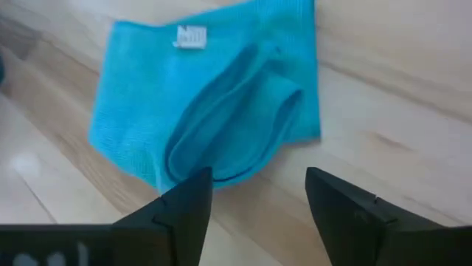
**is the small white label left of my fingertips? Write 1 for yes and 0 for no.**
1

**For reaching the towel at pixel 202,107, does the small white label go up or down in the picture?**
Down.

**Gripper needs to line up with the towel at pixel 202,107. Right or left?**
Left.

